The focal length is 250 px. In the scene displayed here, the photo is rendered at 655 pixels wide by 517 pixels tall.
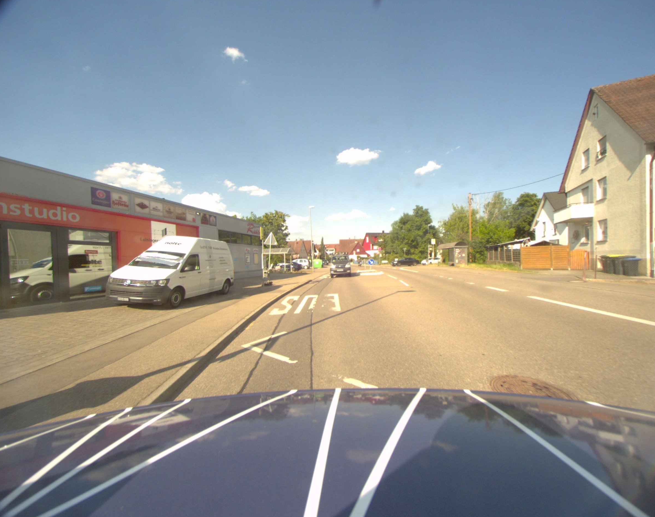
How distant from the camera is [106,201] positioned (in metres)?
11.0

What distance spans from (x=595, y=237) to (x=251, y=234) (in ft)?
82.6

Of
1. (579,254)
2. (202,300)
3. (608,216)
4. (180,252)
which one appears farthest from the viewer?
(579,254)

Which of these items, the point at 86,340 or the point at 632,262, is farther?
the point at 632,262

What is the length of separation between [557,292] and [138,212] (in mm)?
17932

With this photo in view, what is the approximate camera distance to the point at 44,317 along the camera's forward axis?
7.24 meters

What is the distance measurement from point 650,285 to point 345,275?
17.1 metres

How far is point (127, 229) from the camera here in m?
10.3

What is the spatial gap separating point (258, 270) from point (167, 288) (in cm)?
1436

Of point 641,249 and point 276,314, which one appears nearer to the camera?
point 276,314

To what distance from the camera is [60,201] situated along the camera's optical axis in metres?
9.53

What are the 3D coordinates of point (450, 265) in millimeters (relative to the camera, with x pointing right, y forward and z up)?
(12980, 25712, -788)

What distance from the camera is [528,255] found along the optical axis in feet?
61.5

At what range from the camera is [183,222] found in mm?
14708

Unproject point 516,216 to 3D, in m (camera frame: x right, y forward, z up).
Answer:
(56.59, 72.38, 12.33)

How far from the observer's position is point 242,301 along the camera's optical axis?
1031 centimetres

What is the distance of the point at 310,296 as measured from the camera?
11.8m

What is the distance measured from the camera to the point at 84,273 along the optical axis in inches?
402

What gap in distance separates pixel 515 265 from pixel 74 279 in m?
26.8

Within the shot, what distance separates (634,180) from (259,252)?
81.3ft

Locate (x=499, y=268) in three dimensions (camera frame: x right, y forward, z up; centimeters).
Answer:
(1338, 1873, -82)

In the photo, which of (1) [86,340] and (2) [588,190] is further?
(2) [588,190]

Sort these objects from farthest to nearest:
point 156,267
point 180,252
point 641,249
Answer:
point 641,249 → point 180,252 → point 156,267
